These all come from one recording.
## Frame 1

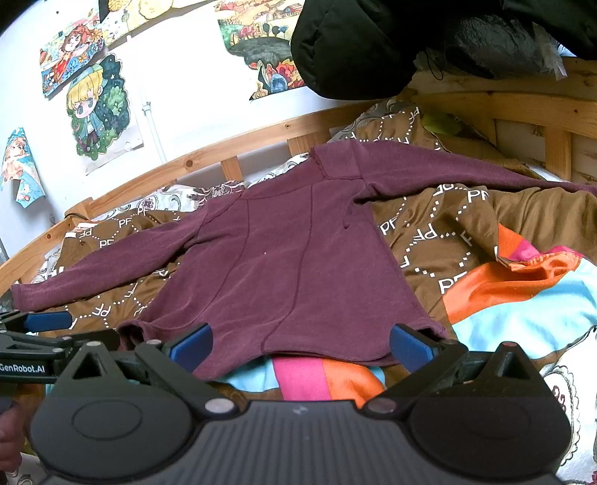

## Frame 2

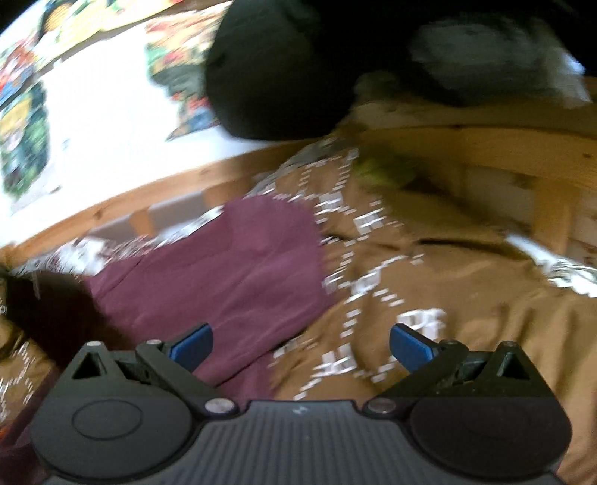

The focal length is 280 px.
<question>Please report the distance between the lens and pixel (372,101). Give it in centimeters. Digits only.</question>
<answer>39.9</answer>
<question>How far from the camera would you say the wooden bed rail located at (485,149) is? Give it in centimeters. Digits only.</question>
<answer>28.6</answer>
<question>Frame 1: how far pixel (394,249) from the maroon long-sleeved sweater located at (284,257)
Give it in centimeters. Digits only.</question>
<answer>15.7</answer>
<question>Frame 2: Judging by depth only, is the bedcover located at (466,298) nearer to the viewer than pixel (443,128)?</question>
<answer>Yes</answer>
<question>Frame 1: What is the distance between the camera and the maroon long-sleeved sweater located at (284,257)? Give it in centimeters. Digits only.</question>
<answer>40.0</answer>
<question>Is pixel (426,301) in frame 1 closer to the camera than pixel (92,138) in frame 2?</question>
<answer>Yes</answer>
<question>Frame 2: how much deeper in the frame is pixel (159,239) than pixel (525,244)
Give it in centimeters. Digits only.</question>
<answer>34.7</answer>
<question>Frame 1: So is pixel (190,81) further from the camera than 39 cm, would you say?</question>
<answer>Yes</answer>
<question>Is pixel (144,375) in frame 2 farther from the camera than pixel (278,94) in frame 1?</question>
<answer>No</answer>
